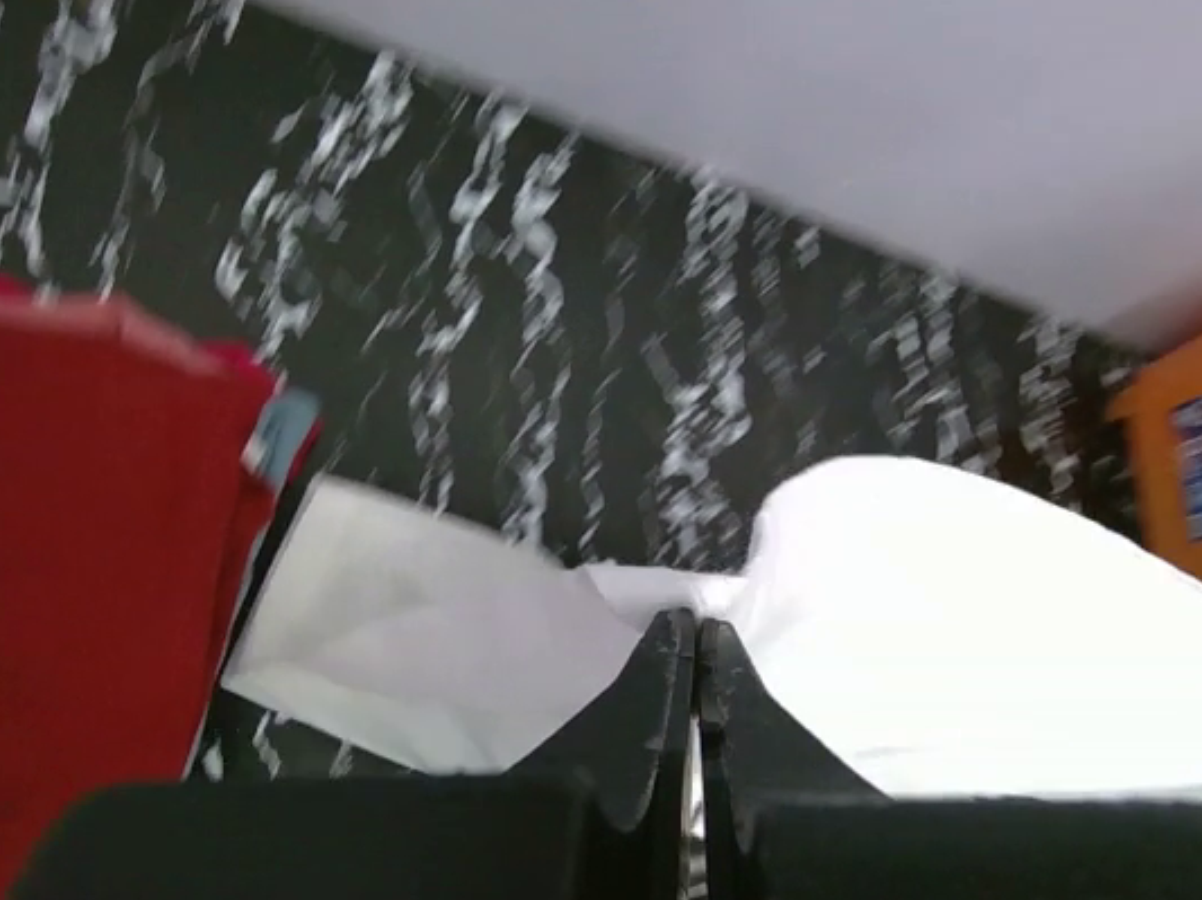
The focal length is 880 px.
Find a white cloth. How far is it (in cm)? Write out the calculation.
Pixel: (440, 646)
Edge pixels: (388, 756), (485, 528)
Span in the image = √((485 - 388)² + (756 - 528)²) = 248 px
Physical span ≈ 13.1 cm
Distance from the camera = focal length × physical span / span in the image = 880 × 13.1 / 248 = 46.5 cm
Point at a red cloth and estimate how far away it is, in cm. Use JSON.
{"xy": [129, 513], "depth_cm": 33.4}
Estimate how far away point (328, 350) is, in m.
0.487
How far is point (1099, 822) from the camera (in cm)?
3.3
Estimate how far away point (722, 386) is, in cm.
60.8
